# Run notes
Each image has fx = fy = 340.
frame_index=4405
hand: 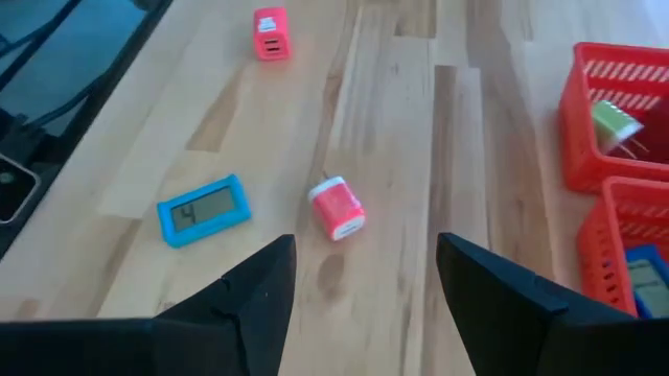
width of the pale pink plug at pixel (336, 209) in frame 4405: 2.8 centimetres
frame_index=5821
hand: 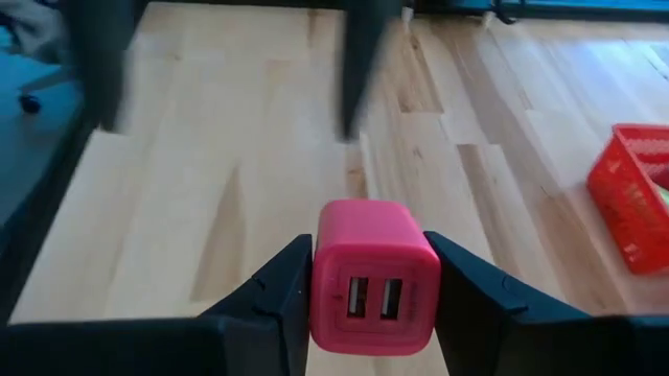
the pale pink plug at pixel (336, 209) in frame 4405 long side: 4.3 centimetres
